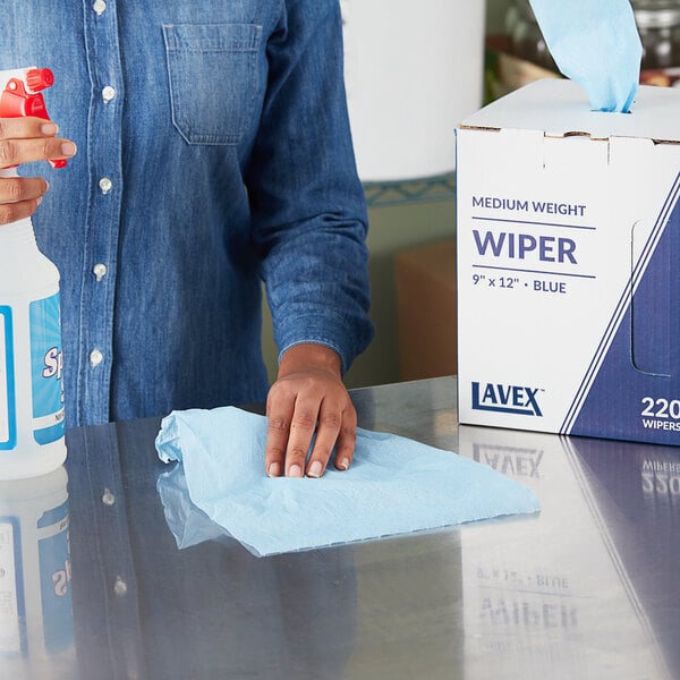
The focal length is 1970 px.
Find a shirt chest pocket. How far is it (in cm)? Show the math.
Position in the image: (213, 79)
Opposite edges: (211, 24), (214, 143)
Apparent size = sqrt((214 - 211)^2 + (143 - 24)^2) = 119 px
True size ≈ 12.3 cm
Depth = focal length * true size / apparent size = 1970 * 12.3 / 119 = 203.6 cm
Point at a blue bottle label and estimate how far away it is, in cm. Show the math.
Position in the image: (47, 370)
Opposite edges: (44, 298), (48, 443)
Apparent size = sqrt((48 - 44)^2 + (443 - 298)^2) = 145 px
True size ≈ 12.7 cm
Depth = focal length * true size / apparent size = 1970 * 12.7 / 145 = 172.5 cm
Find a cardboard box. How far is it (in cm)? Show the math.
Position in the image: (426, 311)
Opposite edges: (426, 376), (427, 245)
Apparent size = sqrt((427 - 426)^2 + (376 - 245)^2) = 131 px
True size ≈ 21.0 cm
Depth = focal length * true size / apparent size = 1970 * 21.0 / 131 = 315.8 cm
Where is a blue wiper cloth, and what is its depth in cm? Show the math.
Position in the image: (336, 495)
Opposite edges: (159, 455), (536, 509)
Apparent size = sqrt((536 - 159)^2 + (509 - 455)^2) = 381 px
True size ≈ 33.0 cm
Depth = focal length * true size / apparent size = 1970 * 33.0 / 381 = 170.6 cm
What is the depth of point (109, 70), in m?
1.98
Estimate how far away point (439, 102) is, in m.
2.82
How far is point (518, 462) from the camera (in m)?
1.77
